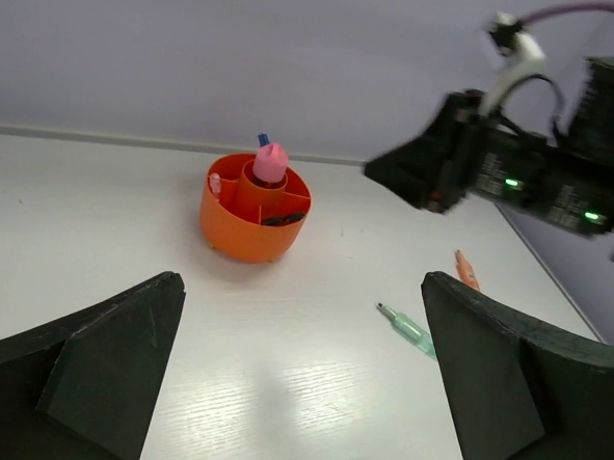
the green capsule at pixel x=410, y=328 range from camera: 59.9 centimeters
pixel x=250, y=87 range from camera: 68.2 centimeters
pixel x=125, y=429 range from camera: 10.7 centimeters
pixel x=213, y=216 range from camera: 52.9 centimeters
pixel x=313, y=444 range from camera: 44.2 centimeters
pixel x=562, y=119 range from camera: 85.9 centimeters
